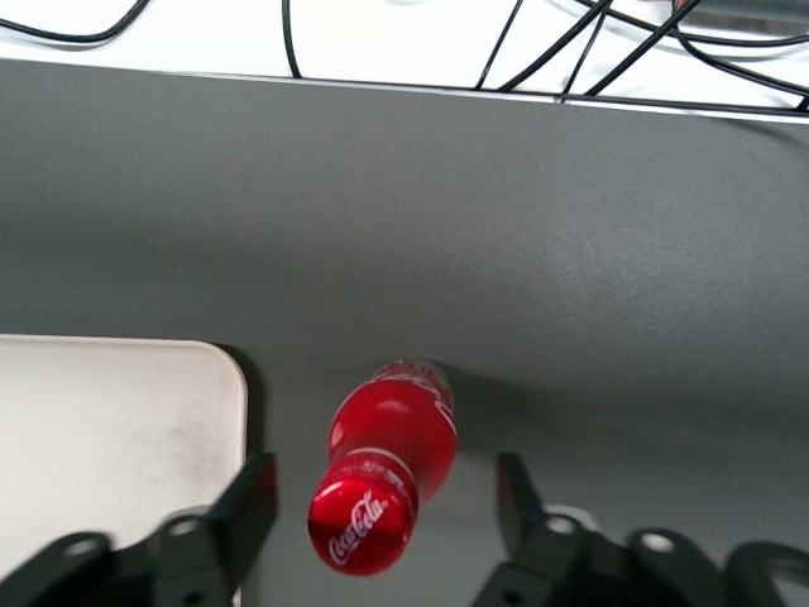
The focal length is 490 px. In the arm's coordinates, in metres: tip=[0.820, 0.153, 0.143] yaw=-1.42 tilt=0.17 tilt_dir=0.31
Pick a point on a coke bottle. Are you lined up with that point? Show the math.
Coke bottle: at (386, 474)
Going straight down, the gripper lands at: (379, 471)
Error right in the image ≈ 0.004 m
Error up in the image ≈ 0.006 m
Image right, in the arm's axes = (cos(yaw), sin(yaw)) = (cos(-1.42), sin(-1.42)) = (0.150, -0.989)
Image up, in the arm's axes = (-sin(yaw), cos(yaw)) = (0.989, 0.150)
Move = error right * image right + error up * image up = 0.004 * (0.150, -0.989) + 0.006 * (0.989, 0.150) = (0.007, -0.003) m
Goal = tip + move = (0.820, 0.153) + (0.007, -0.003) = (0.827, 0.150) m
Length of the move = sqrt(0.007^2 + (-0.003)^2) = 0.008 m
Lined up (within 0.02 m)? 0.008 < 0.02, so yes
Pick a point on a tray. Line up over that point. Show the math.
Tray: at (115, 443)
Going straight down, the gripper lands at: (379, 471)
Error right in the image ≈ -0.182 m
Error up in the image ≈ -0.024 m, ignoring height (the point only appears above the landing spot because of the viewpoint)
Image right, in the arm's axes = (cos(yaw), sin(yaw)) = (cos(-1.42), sin(-1.42)) = (0.150, -0.989)
Image up, in the arm's axes = (-sin(yaw), cos(yaw)) = (0.989, 0.150)
Move = error right * image right + error up * image up = -0.182 * (0.150, -0.989) + (-0.024) * (0.989, 0.150) = (-0.051, 0.176) m
Goal = tip + move = (0.820, 0.153) + (-0.051, 0.176) = (0.769, 0.329) m
Length of the move = sqrt((-0.051)^2 + 0.176^2) = 0.183 m
Already lined up (within 0.02 m)? 0.183 >= 0.02, so no
